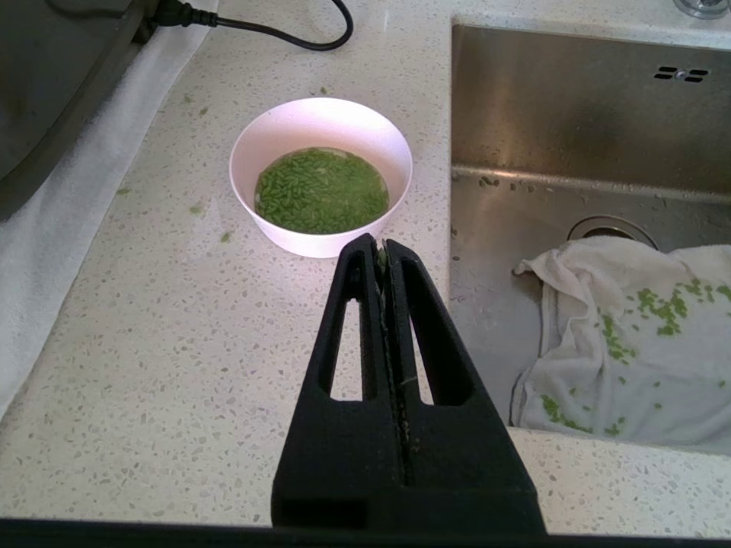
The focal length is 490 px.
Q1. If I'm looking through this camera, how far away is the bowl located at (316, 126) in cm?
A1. 33.7

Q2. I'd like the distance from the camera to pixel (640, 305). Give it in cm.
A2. 50.4

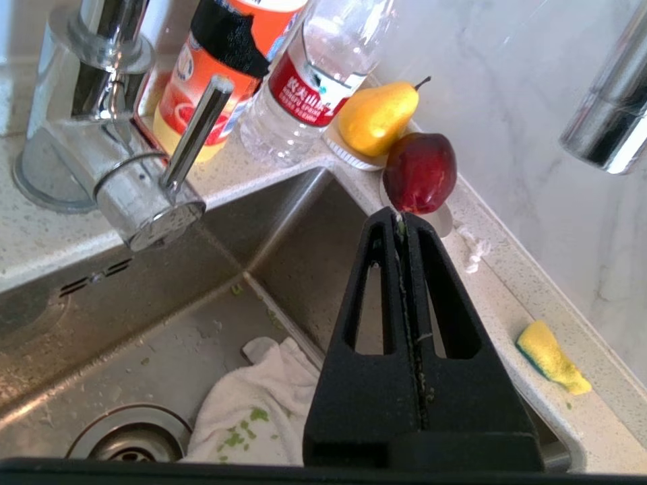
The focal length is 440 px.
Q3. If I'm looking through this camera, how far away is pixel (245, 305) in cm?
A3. 55.9

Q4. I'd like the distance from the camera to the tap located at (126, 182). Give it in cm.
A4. 21.9

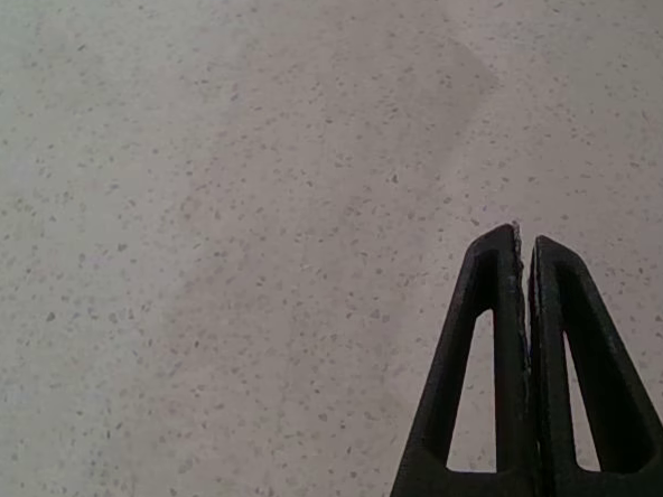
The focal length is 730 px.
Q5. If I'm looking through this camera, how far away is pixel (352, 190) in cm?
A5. 38.3

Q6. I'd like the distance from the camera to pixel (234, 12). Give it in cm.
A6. 48.0

